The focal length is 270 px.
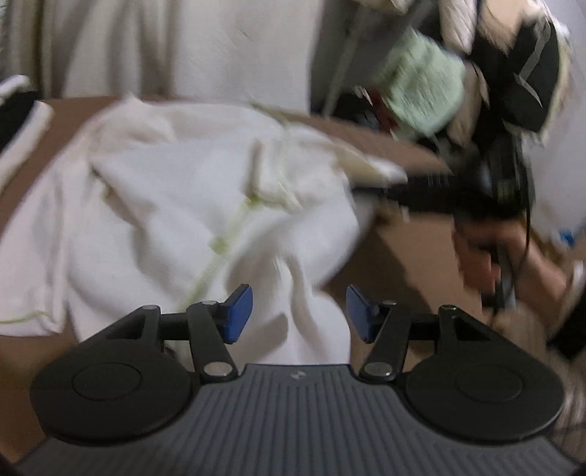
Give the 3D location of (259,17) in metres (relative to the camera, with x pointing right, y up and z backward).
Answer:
(-0.110, 0.628, -0.577)

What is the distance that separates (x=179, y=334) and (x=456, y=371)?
3.57 inches

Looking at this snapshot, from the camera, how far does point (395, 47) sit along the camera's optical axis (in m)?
0.824

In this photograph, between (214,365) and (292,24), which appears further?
(292,24)

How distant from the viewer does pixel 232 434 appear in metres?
0.042

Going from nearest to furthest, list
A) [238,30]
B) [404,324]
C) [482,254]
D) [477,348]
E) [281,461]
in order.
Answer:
[281,461]
[477,348]
[404,324]
[482,254]
[238,30]

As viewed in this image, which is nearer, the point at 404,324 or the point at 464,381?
the point at 464,381

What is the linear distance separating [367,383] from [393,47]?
1.143 meters

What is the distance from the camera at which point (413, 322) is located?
0.091m

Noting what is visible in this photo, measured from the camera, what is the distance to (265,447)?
1.57 inches

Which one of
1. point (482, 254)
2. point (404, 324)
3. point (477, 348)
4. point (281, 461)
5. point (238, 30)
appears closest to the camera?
point (281, 461)

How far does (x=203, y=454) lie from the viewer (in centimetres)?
3.6

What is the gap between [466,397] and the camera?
46mm

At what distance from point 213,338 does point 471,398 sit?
73mm

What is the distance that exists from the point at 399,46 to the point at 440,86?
24.3 centimetres

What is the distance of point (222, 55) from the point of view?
2.056ft

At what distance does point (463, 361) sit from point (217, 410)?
0.062m

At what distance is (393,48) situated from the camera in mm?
834

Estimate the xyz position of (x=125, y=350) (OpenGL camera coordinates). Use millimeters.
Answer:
(-48, -31, -60)

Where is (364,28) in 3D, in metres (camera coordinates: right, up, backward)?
(0.233, 0.746, -0.729)

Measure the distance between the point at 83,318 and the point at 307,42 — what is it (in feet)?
2.806

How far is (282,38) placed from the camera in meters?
0.644

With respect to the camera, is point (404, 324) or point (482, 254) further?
point (482, 254)
